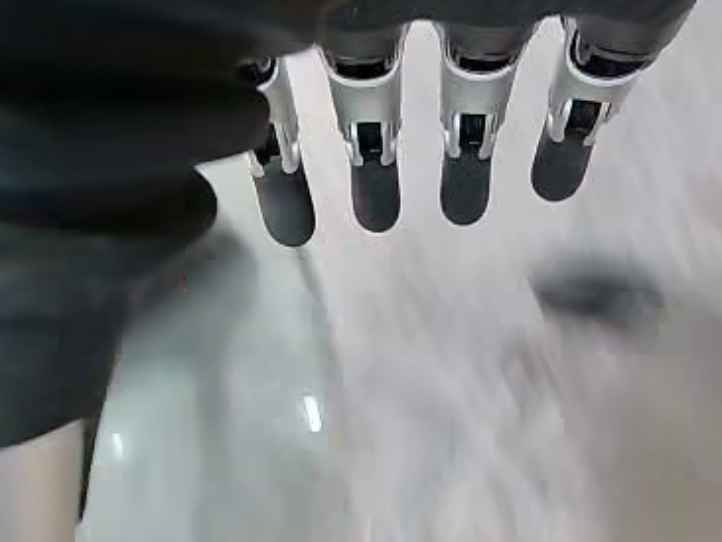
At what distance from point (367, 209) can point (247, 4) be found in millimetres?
120

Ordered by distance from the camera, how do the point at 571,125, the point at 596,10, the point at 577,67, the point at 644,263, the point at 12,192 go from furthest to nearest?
the point at 644,263 > the point at 571,125 > the point at 577,67 > the point at 596,10 > the point at 12,192

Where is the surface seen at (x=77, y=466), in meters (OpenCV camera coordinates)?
(-0.032, 0.022, 0.071)

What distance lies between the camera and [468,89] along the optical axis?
146 millimetres

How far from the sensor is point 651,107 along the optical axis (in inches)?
24.20

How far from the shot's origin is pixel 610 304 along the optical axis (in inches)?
23.53

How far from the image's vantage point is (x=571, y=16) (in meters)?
0.098

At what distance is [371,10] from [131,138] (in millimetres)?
45

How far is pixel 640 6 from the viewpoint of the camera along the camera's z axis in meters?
0.092

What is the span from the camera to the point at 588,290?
0.605m

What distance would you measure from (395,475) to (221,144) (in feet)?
2.040

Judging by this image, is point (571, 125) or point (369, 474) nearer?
point (571, 125)

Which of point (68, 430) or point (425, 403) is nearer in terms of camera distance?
point (68, 430)

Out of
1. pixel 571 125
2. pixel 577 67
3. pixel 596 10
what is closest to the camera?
pixel 596 10

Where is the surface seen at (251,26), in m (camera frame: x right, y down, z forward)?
(-0.011, -0.024, 0.067)

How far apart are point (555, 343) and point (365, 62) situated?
0.532 meters

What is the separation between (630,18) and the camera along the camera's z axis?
9.5 cm

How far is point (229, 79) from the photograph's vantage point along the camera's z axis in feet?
0.226

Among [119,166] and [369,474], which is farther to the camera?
[369,474]

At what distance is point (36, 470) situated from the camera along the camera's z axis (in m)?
0.065

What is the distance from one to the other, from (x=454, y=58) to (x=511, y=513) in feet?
1.903

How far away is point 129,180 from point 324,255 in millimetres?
618

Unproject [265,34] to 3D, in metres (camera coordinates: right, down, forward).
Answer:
(-0.010, -0.024, 0.069)
